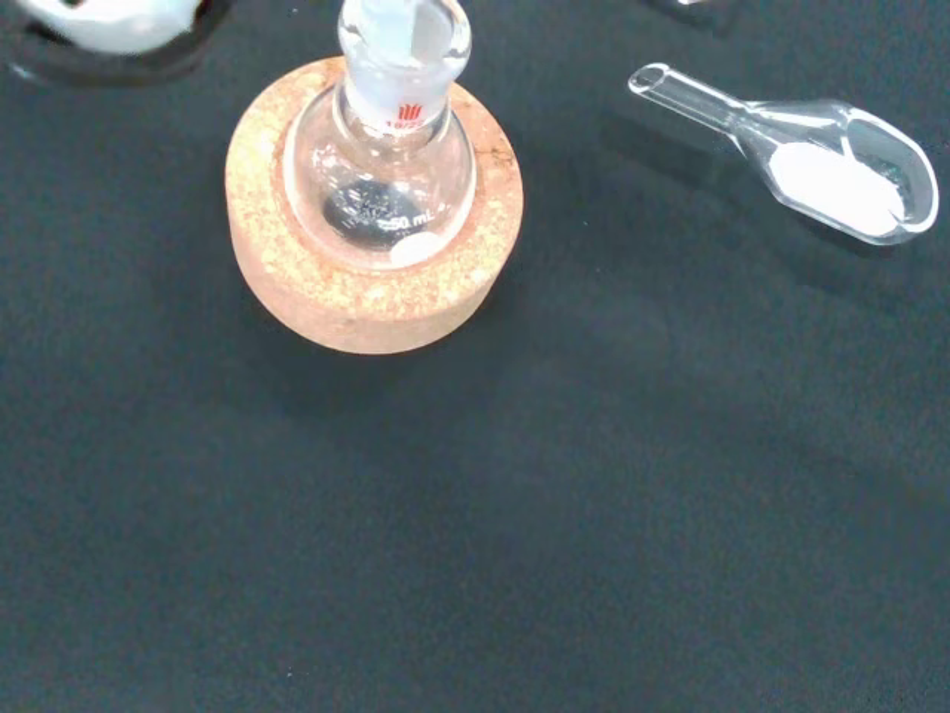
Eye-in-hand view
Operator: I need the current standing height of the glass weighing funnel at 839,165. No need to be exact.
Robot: 24 millimeters
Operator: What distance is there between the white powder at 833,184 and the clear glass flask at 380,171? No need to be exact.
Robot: 159 millimeters
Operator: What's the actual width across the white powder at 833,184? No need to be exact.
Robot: 19 millimeters
